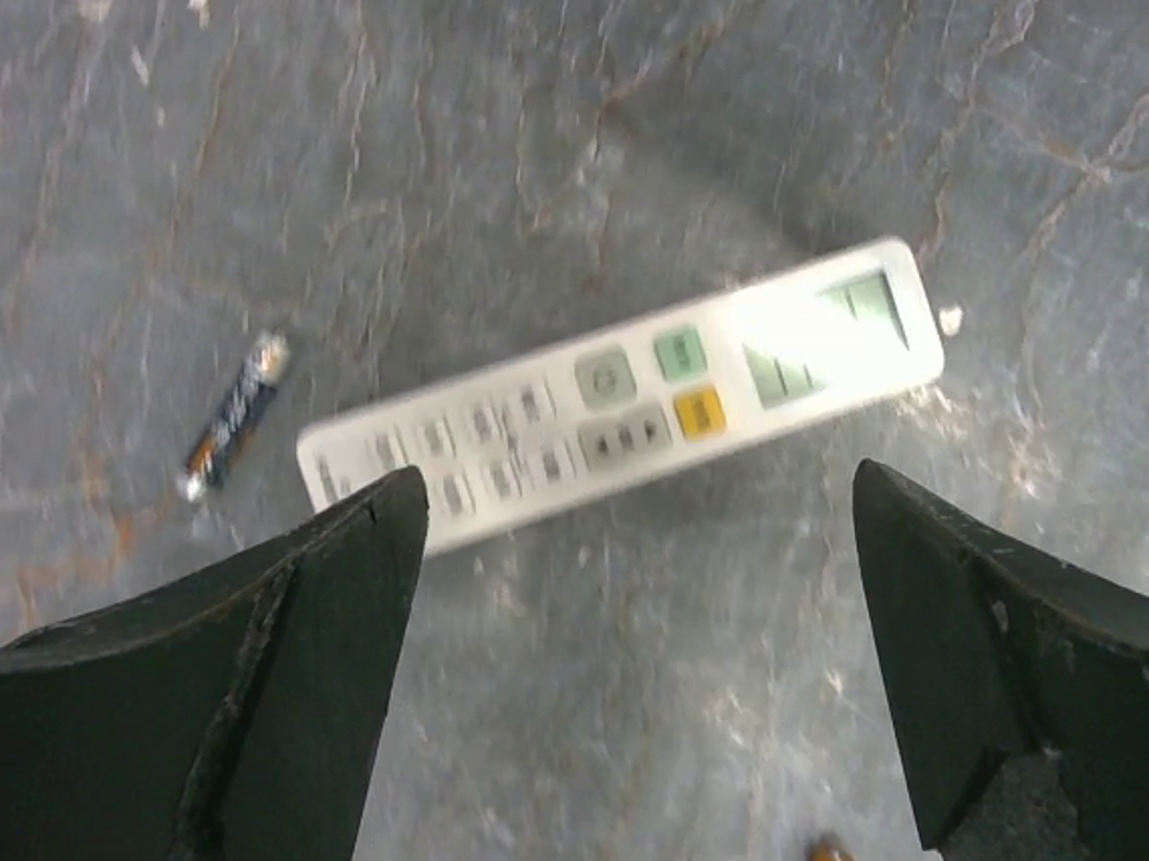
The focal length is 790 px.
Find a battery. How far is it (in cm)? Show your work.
Location: (254, 388)
Edge pixels: (187, 499), (284, 337)
Apparent size = √((284 − 187)² + (499 − 337)²) = 189 px
Actual size ≈ 4.5 cm
Distance from the camera = focal length × actual size ÷ apparent size = 790 × 4.5 ÷ 189 = 18.8 cm
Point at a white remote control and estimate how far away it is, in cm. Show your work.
Location: (537, 434)
Edge pixels: (319, 507), (928, 304)
Apparent size = √((928 − 319)² + (507 − 304)²) = 642 px
Actual size ≈ 14.6 cm
Distance from the camera = focal length × actual size ÷ apparent size = 790 × 14.6 ÷ 642 = 18.0 cm
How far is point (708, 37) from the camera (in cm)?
19.8
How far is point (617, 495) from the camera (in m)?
0.199
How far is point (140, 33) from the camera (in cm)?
18.9
